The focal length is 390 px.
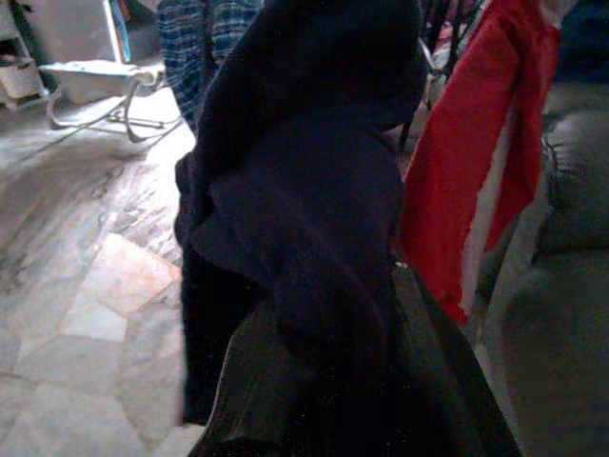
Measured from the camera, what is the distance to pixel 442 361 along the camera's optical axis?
0.184 feet

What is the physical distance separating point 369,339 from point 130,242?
1294mm

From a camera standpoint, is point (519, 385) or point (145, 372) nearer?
point (519, 385)

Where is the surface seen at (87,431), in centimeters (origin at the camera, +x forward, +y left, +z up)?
(77.4, 43.5, -41.6)

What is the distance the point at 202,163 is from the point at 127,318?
1.032 metres

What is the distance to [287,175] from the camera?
0.075 m

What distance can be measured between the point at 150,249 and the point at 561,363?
3.545 feet

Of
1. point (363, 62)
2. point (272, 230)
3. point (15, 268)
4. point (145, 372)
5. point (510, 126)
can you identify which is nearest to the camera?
point (272, 230)

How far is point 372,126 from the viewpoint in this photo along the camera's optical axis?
0.311 feet

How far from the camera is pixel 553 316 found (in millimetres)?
512

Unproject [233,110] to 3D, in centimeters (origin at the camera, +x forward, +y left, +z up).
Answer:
(8.0, 1.5, 2.4)

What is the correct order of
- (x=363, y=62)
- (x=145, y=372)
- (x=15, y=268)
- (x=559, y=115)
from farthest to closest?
1. (x=15, y=268)
2. (x=145, y=372)
3. (x=559, y=115)
4. (x=363, y=62)

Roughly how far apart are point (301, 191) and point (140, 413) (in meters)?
0.899

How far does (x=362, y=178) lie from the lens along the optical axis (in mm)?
80

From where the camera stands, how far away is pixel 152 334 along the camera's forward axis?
3.118ft

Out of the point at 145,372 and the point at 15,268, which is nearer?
the point at 145,372

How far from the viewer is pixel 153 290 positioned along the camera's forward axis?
1.063 metres

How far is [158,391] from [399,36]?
919 mm

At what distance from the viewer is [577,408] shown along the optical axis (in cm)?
43.2

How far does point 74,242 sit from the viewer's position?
121.9 cm

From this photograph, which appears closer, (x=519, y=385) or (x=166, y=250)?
(x=519, y=385)

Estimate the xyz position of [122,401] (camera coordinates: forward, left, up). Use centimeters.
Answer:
(82.0, 38.7, -37.6)

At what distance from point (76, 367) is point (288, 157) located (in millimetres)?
1008
